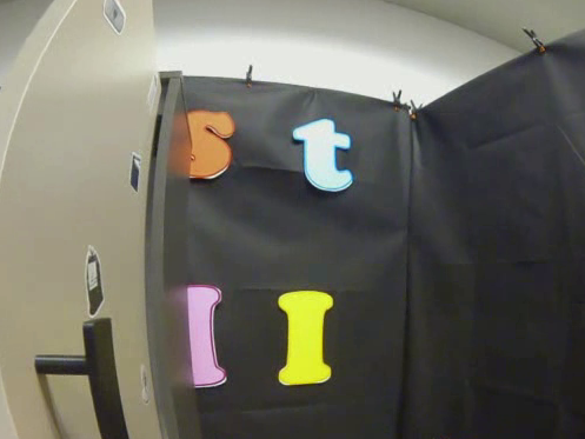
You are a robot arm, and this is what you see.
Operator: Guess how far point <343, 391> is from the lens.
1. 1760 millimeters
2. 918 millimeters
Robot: 2.
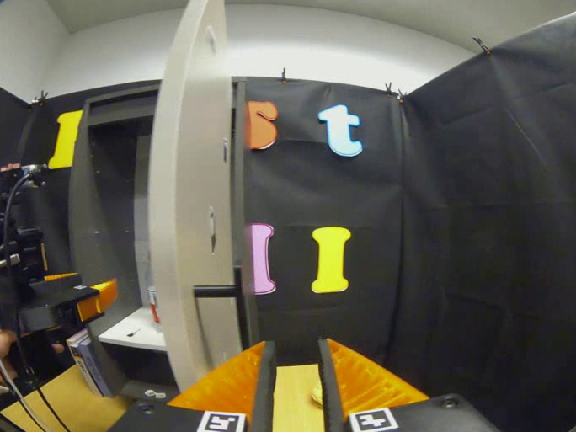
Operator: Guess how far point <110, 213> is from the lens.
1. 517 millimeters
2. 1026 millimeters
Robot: 1.
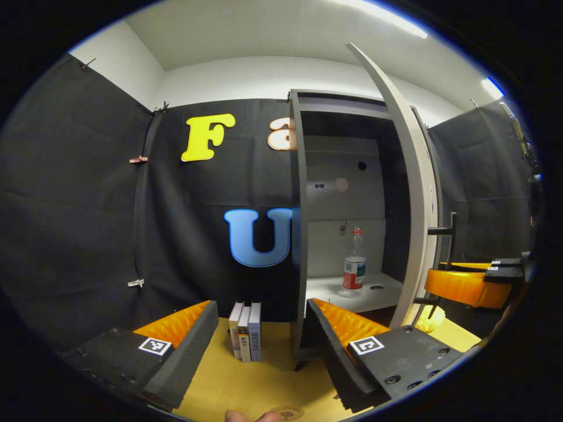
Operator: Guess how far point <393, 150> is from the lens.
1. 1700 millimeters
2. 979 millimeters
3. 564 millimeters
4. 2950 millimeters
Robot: 3.
